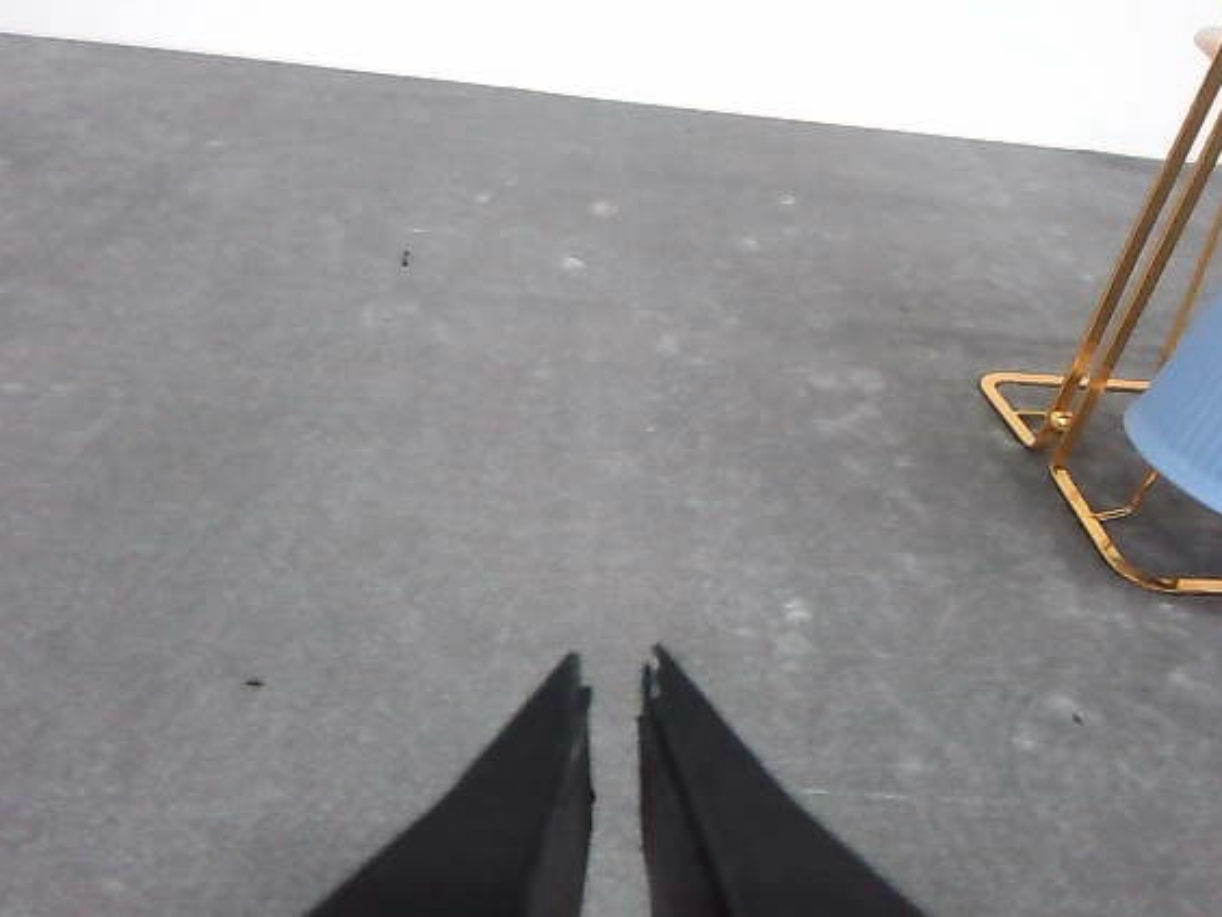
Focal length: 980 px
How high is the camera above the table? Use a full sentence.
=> The lens's height over the table is 20.2 centimetres.
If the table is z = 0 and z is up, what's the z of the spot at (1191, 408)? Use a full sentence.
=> The spot at (1191, 408) is 6.4 centimetres above the table.
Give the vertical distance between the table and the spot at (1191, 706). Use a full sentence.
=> Measured up from the table, the spot at (1191, 706) is at 0.0 centimetres.
